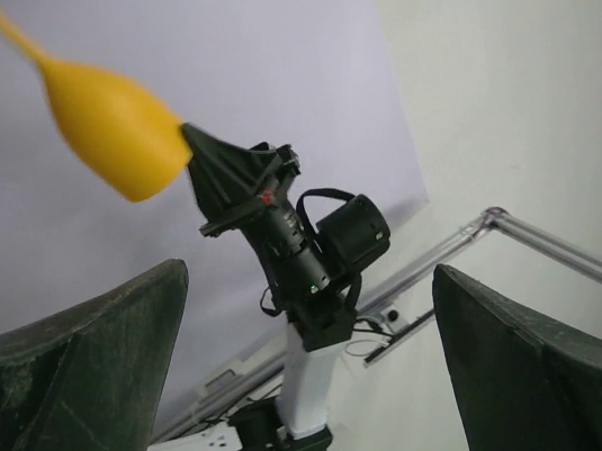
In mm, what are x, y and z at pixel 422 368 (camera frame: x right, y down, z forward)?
(359, 421, 1293)

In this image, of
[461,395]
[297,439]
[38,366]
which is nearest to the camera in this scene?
[38,366]

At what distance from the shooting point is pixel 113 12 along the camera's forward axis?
0.589 meters

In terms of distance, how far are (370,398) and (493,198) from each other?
651 mm

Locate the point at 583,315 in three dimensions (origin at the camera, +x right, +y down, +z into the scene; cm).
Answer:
(101.9, 32.5, 155.3)

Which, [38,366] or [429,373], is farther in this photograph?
[429,373]

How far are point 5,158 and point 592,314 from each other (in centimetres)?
181.4

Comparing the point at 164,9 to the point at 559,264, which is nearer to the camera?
the point at 164,9

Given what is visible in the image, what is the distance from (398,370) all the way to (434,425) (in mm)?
341

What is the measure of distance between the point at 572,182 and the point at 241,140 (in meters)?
1.007

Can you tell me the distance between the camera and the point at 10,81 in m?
0.577

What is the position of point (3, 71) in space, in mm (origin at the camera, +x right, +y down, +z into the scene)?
(-385, -200, 571)

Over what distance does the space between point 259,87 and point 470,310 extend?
662 mm

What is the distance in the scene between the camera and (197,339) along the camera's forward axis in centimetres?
82.9

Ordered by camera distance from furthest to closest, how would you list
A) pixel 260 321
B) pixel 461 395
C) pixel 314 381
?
pixel 260 321 > pixel 314 381 > pixel 461 395

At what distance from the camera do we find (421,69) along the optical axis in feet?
2.901

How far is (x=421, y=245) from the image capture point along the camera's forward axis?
1.095 meters

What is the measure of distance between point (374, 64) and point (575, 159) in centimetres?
74.9

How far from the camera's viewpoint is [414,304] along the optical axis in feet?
3.737

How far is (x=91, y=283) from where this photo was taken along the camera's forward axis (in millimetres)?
713

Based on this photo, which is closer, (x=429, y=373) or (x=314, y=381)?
(x=314, y=381)

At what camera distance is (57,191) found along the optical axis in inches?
25.41

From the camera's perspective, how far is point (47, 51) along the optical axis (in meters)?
0.578
